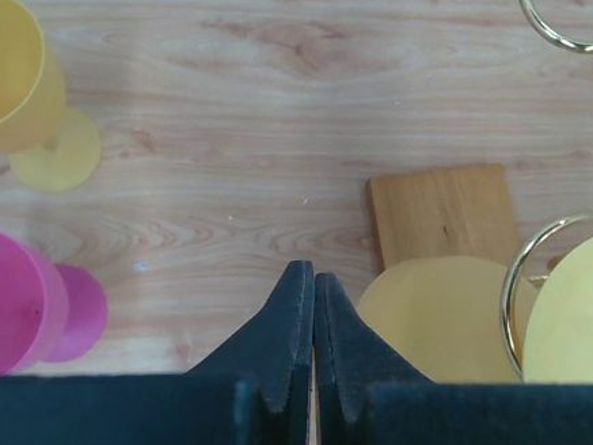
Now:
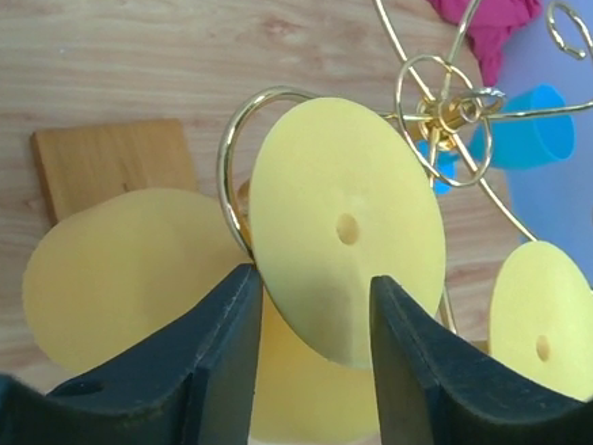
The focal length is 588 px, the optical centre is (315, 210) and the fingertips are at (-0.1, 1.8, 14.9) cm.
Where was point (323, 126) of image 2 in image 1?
out of view
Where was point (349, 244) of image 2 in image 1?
out of view
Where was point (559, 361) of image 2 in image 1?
out of view
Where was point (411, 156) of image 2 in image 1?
out of view
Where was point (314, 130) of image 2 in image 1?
out of view
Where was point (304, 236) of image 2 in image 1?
[584, 367]
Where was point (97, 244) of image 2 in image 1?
[406, 303]
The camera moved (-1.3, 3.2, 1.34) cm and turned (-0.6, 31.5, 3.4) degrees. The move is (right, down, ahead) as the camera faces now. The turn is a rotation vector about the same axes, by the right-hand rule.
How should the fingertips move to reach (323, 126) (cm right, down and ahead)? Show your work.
Same point in image 1: out of view, so can't triangulate
Depth by eye: about 16.0 cm
Right of the camera = (x - centre x) * depth / focal length = (323 - 315) * 16.0 / 588 = 0.2 cm
Down from the camera = (y - centre y) * depth / focal length = (126 - 210) * 16.0 / 588 = -2.3 cm
From the fingertips = (right, down, depth) - fingertips = (0.2, -2.3, 16.0) - (-0.1, 1.8, 14.9) = (0.3, -4.1, 1.1) cm
Between the fingers? no
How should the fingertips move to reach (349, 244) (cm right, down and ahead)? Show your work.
Same point in image 1: out of view, so can't triangulate
Depth by eye: about 15.9 cm
Right of the camera = (x - centre x) * depth / focal length = (349 - 315) * 15.9 / 588 = 0.9 cm
Down from the camera = (y - centre y) * depth / focal length = (244 - 210) * 15.9 / 588 = 0.9 cm
From the fingertips = (right, down, depth) - fingertips = (0.9, 0.9, 15.9) - (-0.1, 1.8, 14.9) = (1.0, -0.9, 1.0) cm
Between the fingers? maybe
